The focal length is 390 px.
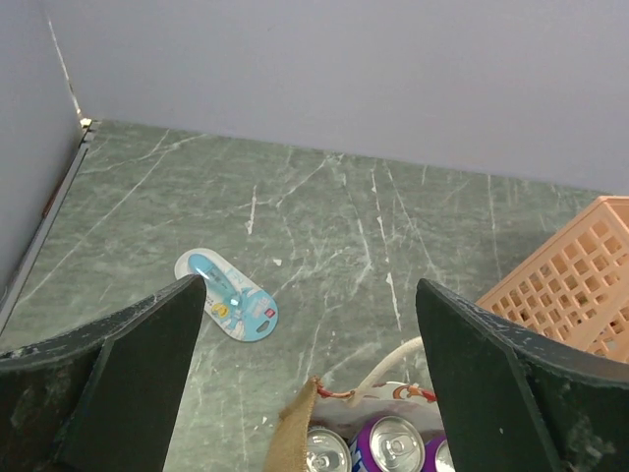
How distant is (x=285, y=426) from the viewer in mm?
384

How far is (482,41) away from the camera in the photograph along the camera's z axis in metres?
0.60

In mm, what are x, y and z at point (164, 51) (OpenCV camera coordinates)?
(-233, -293, 597)

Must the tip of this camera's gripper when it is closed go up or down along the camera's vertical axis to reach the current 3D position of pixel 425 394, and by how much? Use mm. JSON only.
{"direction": "down", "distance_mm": 127}

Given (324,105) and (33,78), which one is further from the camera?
(324,105)

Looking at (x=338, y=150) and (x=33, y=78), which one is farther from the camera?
(x=338, y=150)

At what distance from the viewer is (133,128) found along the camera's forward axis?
2.248 feet

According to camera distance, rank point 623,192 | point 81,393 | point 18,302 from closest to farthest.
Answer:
point 81,393, point 18,302, point 623,192

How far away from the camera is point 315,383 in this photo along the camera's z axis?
0.33m

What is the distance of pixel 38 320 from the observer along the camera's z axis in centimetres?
46.2

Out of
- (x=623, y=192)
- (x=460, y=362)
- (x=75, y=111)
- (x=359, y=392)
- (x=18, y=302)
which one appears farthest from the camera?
(x=623, y=192)

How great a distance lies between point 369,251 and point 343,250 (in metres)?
0.04

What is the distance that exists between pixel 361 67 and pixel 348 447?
0.55m

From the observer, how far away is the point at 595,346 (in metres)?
0.48

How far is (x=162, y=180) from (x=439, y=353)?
1.964 ft

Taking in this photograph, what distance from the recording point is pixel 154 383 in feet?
0.34

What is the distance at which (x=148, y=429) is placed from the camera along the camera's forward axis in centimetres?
10.0

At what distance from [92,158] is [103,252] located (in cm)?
19.0

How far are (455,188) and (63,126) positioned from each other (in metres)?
0.72

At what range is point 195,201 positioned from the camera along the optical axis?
2.029 feet

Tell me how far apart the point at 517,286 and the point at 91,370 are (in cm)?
52.4

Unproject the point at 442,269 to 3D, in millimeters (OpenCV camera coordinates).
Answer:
(216, 52, 643)

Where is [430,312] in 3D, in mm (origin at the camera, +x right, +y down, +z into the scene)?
(40, 25, 132)

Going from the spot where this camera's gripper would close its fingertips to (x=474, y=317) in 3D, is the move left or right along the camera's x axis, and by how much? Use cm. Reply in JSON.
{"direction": "right", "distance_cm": 4.3}

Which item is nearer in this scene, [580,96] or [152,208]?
[152,208]

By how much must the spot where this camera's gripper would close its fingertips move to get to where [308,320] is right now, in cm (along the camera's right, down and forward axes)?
(-0.9, 9.5, 38.9)

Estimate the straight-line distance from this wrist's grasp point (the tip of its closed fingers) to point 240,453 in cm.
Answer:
36.2
